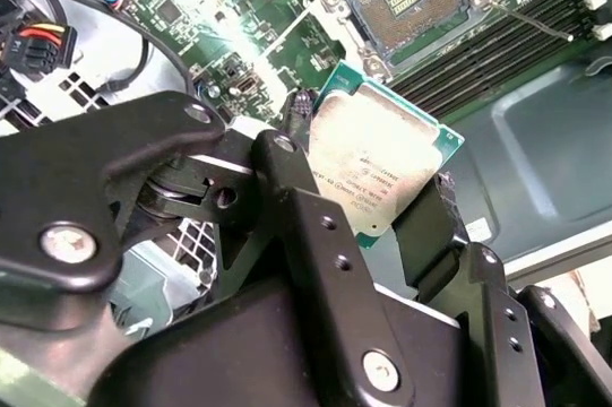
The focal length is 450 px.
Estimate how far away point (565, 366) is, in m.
0.11
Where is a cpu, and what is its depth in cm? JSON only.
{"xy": [377, 148], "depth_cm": 14.6}
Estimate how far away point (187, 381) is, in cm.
6.0
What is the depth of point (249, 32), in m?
0.28
